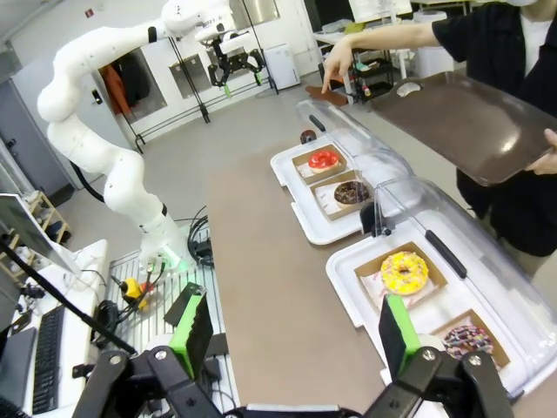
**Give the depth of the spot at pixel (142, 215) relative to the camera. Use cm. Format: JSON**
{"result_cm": 91}

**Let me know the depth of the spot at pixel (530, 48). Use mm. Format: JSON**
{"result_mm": 358}

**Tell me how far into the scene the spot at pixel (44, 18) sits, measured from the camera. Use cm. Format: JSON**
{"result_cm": 242}

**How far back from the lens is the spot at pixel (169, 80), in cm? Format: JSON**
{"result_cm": 356}

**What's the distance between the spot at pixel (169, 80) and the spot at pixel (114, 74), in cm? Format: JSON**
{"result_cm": 71}

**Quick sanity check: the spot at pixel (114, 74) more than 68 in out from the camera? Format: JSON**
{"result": true}

